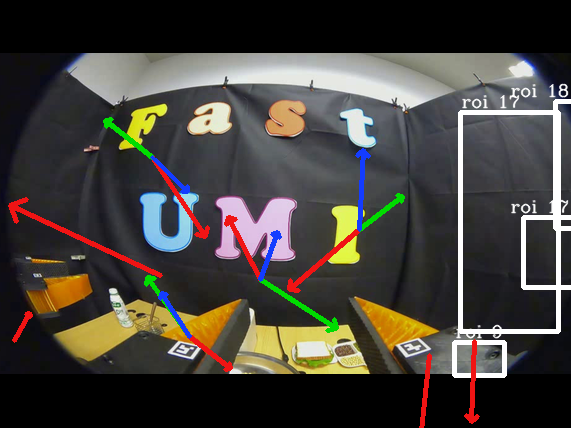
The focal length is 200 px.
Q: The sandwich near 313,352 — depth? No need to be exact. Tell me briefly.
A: Roughly 476 mm.
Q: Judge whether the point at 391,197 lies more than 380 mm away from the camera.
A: Yes.
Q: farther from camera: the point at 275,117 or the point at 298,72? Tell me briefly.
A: Looks like the point at 298,72.
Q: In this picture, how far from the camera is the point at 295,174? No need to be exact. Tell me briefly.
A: Estimated at 929 mm.
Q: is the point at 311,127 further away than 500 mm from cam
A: Yes.
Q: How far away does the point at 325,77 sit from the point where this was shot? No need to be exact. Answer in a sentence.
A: That's 1058 mm.
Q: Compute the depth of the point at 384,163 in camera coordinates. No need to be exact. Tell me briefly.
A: 953 mm.
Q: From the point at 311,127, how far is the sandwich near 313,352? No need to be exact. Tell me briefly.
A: Somewhere around 1115 mm.
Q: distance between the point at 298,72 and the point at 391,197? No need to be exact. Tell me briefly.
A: approx 1172 mm
